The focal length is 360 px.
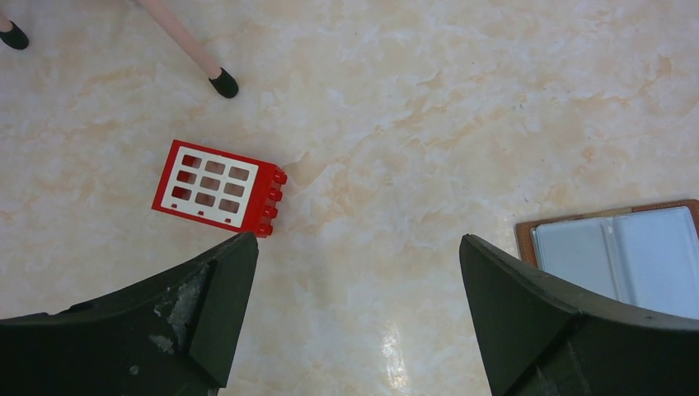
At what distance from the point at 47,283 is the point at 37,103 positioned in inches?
7.12

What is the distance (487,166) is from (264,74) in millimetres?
231

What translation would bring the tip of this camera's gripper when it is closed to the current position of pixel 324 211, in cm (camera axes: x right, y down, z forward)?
(-2.8, -0.7, 17.8)

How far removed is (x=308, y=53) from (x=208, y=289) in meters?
0.299

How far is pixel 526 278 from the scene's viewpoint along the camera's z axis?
9.4cm

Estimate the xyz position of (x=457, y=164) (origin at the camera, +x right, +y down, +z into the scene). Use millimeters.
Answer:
(94, -31, 327)

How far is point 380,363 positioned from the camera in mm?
307

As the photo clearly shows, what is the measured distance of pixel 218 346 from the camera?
11.1 centimetres

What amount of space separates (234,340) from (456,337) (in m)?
0.233

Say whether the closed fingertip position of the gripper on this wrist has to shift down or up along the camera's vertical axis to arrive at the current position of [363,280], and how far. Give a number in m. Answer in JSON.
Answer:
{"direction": "down", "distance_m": 0.054}

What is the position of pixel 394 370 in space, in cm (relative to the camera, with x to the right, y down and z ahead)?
(3.4, 14.9, 30.5)

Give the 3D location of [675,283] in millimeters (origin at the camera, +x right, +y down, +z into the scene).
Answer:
(268, 71, 295)

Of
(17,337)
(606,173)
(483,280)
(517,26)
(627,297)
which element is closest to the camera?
(17,337)

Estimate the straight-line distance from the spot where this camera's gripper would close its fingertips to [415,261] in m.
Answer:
0.180

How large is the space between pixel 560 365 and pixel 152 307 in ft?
0.289

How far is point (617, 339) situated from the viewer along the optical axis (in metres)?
0.058

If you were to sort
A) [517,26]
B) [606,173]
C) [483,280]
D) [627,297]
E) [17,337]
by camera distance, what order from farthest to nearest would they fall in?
[517,26] > [606,173] > [627,297] > [483,280] > [17,337]

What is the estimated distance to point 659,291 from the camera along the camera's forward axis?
0.966 ft

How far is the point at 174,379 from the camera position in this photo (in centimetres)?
8.5

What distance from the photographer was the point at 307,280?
319 mm

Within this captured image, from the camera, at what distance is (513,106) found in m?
0.332

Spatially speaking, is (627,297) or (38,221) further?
(38,221)

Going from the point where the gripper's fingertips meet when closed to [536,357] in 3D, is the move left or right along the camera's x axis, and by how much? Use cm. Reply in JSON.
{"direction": "right", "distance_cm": 4.3}

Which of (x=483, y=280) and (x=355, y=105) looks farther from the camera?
(x=355, y=105)

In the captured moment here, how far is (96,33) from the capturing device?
14.37 inches

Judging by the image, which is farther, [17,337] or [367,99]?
[367,99]

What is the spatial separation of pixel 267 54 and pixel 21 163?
0.266m
